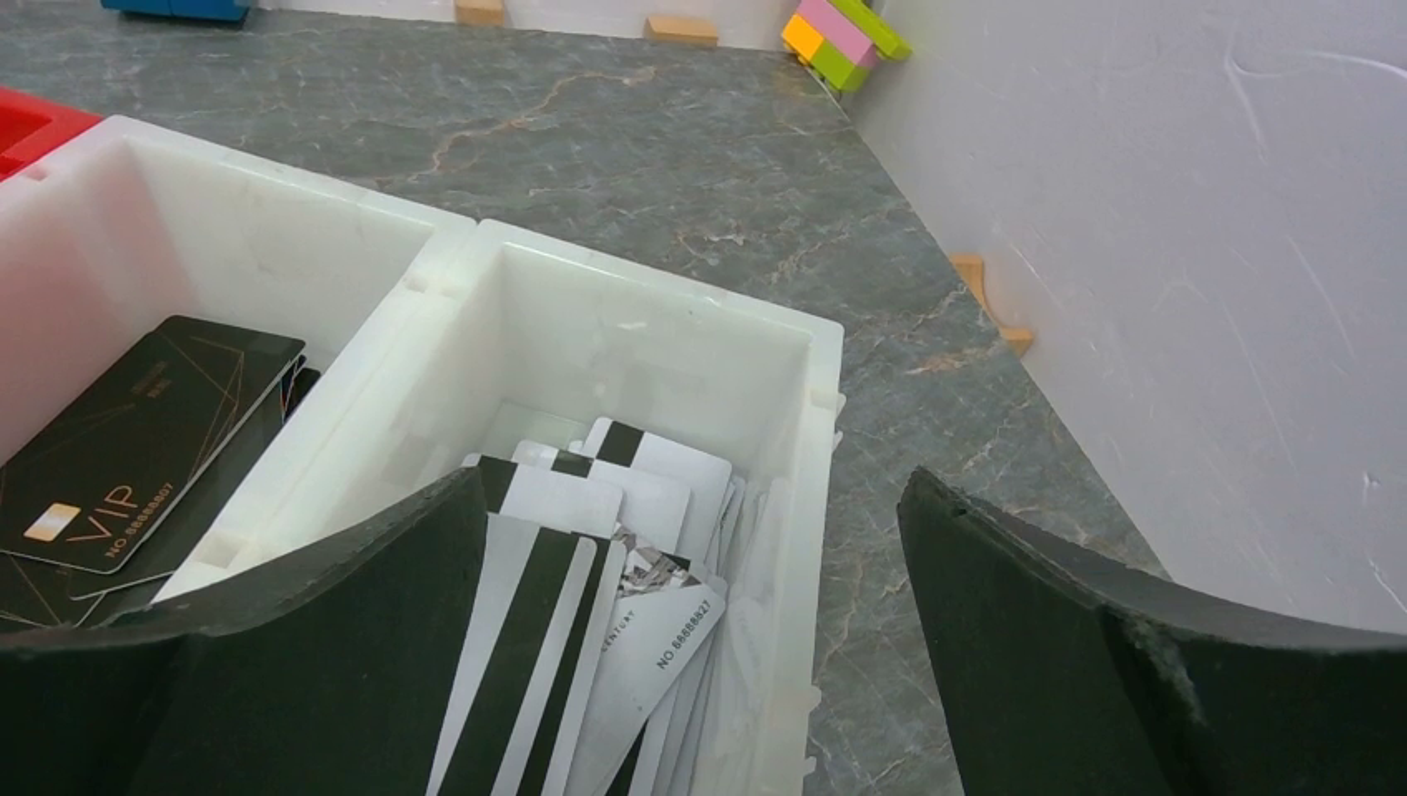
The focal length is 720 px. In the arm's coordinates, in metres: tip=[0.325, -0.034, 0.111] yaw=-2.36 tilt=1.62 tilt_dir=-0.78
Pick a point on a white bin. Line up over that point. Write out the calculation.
White bin: pixel (530, 335)
Where the gripper would land: (638, 640)
Error right in the picture ≈ -0.046 m
Error up in the picture ≈ 0.093 m
Picture right, in the arm's axes = (cos(yaw), sin(yaw)) = (cos(-2.36), sin(-2.36)) = (-0.710, -0.704)
Picture up, in the arm's axes = (-sin(yaw), cos(yaw)) = (0.704, -0.710)
Move = error right × picture right + error up × picture up = -0.046 × (-0.710, -0.704) + 0.093 × (0.704, -0.710) = (0.098, -0.034) m
Goal = tip + move = (0.325, -0.034) + (0.098, -0.034) = (0.423, -0.068) m
Distance to move = √(0.098² + (-0.034)²) = 0.104 m
Lined up already (within 0.02 m)? 0.104 ≥ 0.02, so no
